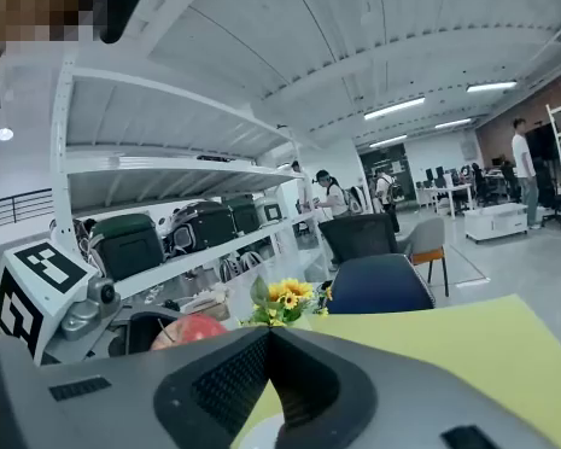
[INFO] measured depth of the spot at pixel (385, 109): 2.897 m.
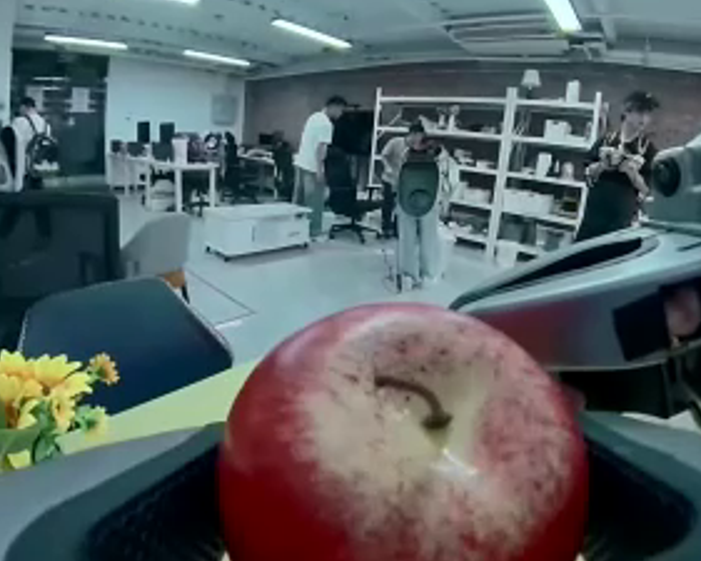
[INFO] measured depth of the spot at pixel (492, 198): 4.200 m.
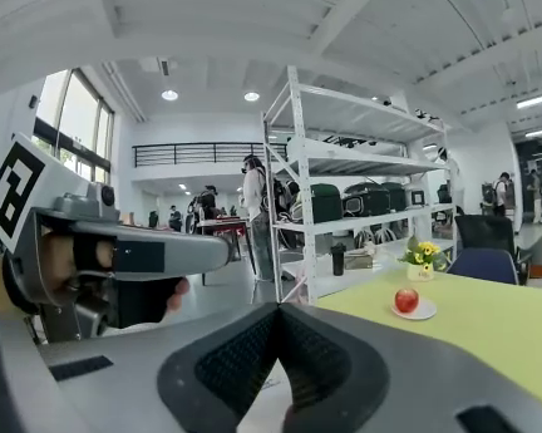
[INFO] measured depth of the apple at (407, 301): 0.495 m.
